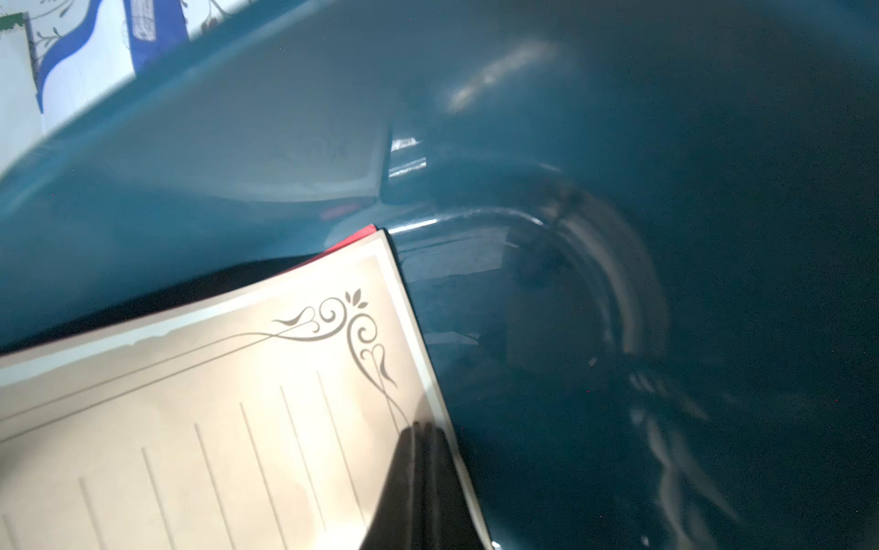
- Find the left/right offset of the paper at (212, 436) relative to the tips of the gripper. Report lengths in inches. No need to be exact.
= left: 3
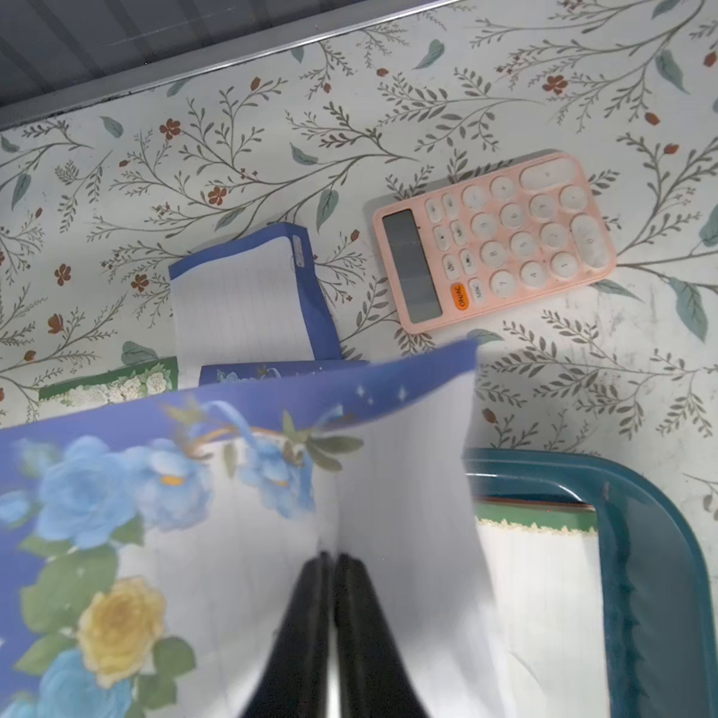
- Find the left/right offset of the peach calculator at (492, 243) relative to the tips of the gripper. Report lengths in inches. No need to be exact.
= right: 4
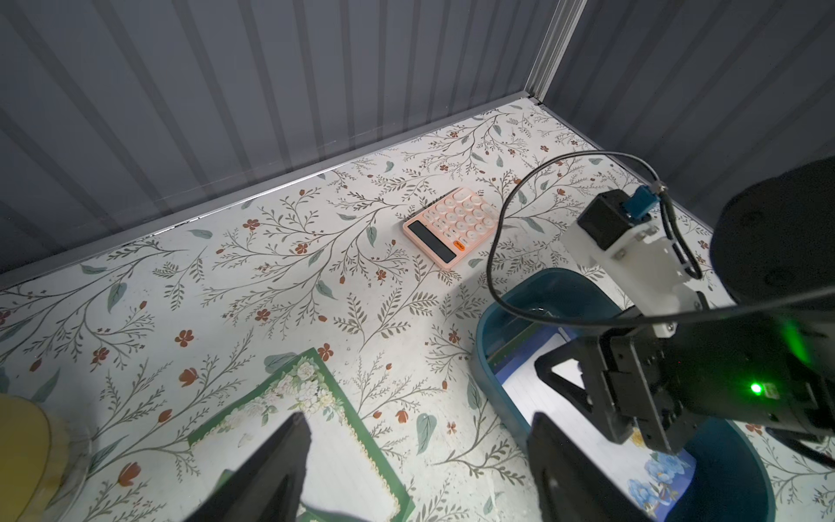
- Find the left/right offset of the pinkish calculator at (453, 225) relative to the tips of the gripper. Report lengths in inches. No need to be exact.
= right: 2
